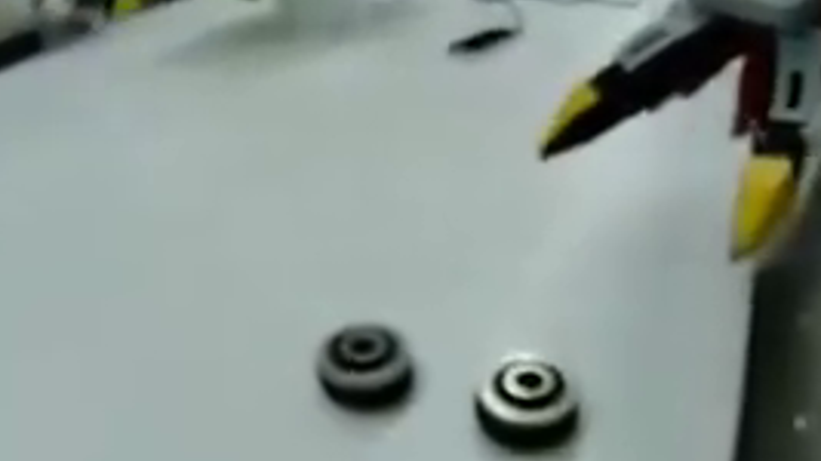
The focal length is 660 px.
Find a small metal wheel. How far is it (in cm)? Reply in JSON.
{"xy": [361, 361], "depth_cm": 28.2}
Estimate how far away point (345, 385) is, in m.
0.274
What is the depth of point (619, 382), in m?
0.287
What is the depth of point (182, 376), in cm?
30.7
